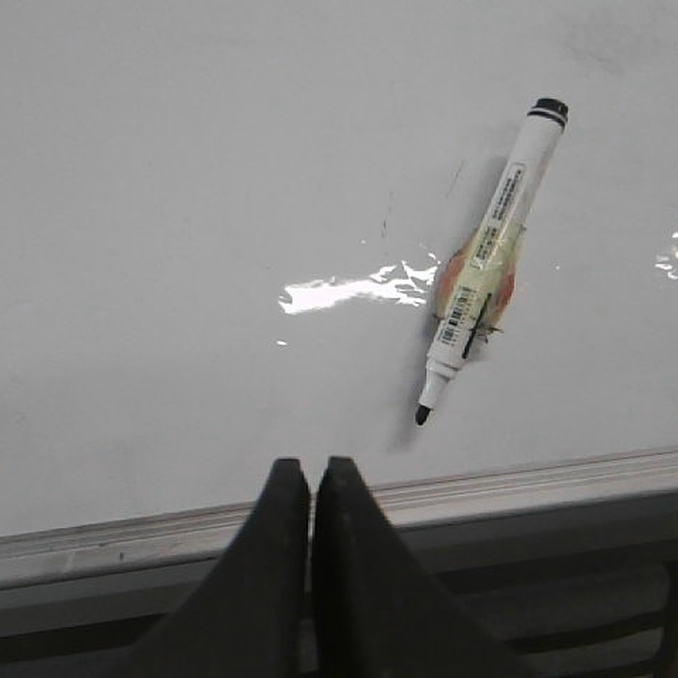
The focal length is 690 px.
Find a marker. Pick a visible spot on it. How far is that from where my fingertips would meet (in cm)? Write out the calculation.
Where the fingertips would meet: pixel (310, 509), depth ~ 11.6 cm
Marker: pixel (476, 283), depth ~ 27.4 cm
Ahead = object depth - fingertip depth = 27.4 - 11.6 = 15.8 cm
Right of the fingertips ~ 6.5 cm
Down from the fingertips ~ -4.4 cm
Distance = sqrt(ahead**2 + right**2 + down**2) = sqrt(15.8**2 + 6.5**2 + (-4.4)**2) = 17.6 cm
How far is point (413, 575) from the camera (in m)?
0.079
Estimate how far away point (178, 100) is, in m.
0.286
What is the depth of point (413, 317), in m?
0.294
